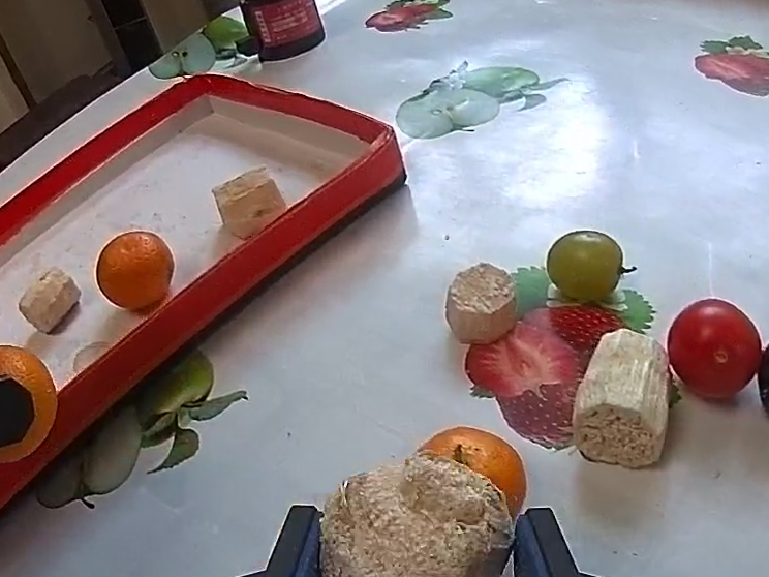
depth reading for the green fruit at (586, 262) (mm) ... 218
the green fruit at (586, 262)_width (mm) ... 28
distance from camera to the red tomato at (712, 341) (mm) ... 177
